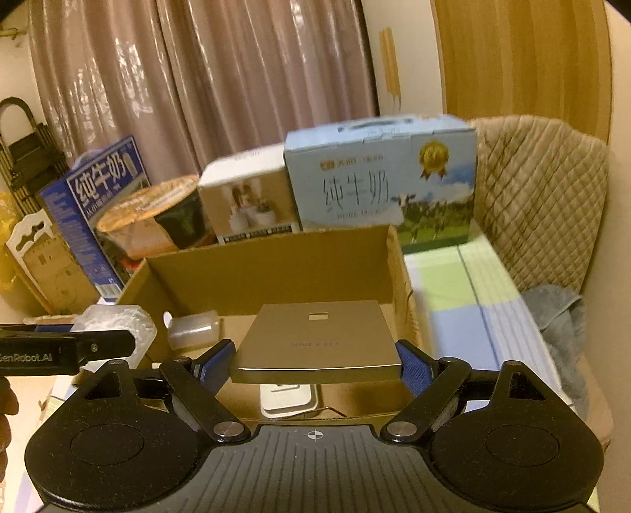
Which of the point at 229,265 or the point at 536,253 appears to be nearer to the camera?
the point at 229,265

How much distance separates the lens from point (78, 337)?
4.75 inches

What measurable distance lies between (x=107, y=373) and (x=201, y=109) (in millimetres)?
1374

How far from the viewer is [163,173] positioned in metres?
1.323

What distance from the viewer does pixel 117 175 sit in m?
0.458

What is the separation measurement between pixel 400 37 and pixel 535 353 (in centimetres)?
74.2

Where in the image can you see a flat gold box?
(320, 336)

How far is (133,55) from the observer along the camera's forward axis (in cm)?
92.3

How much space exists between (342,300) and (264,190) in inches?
7.14

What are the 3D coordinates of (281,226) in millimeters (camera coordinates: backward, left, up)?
(-426, 50, 67)

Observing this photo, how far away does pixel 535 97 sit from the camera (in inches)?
15.05

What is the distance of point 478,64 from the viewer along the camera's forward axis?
37.0 centimetres

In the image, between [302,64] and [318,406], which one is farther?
[302,64]

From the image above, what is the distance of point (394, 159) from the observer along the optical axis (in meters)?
0.358

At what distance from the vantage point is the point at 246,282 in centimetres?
37.4

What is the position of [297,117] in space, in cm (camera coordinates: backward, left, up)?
(-118.4, 8.3, 69.2)

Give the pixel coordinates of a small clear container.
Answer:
[193, 330]

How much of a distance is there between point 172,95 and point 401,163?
125.4cm

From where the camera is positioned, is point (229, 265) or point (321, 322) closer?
point (321, 322)
